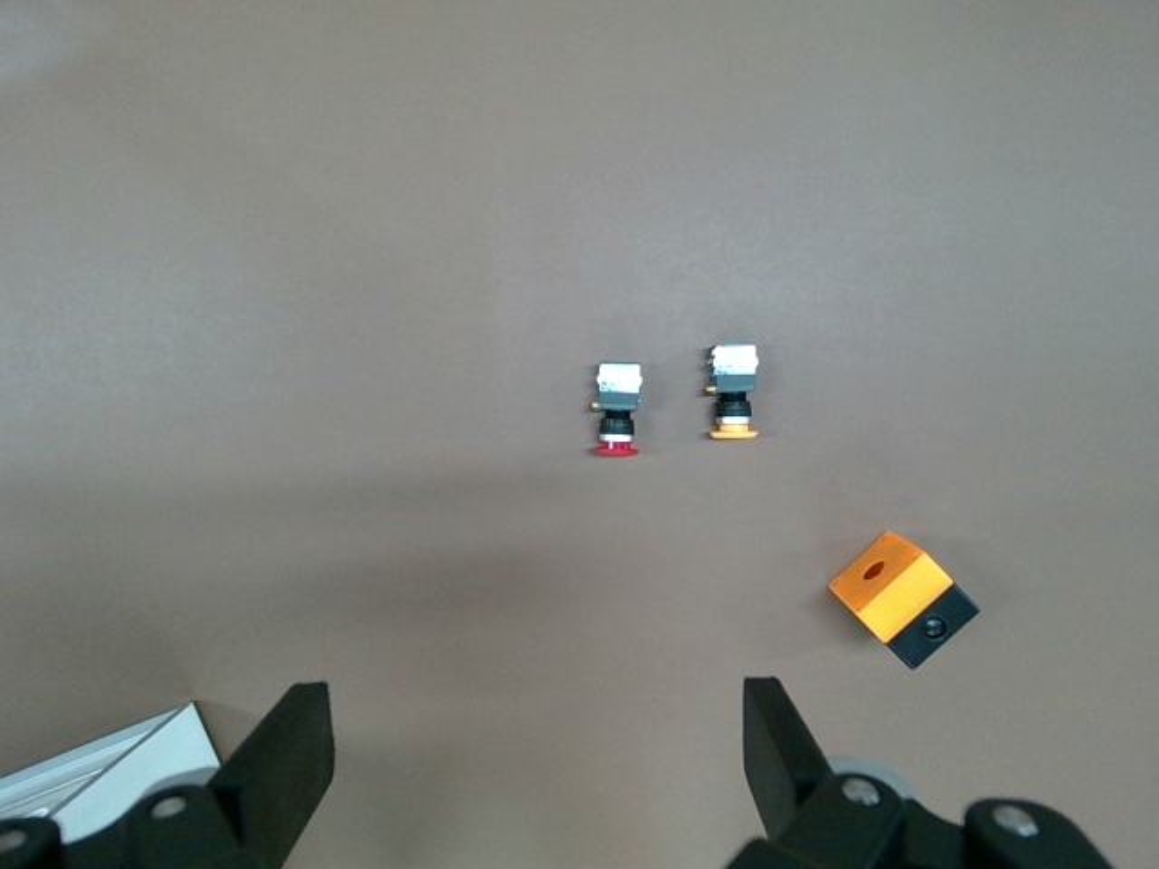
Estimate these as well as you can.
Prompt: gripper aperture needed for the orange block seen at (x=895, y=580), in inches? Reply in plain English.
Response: Maybe 2.8 inches.

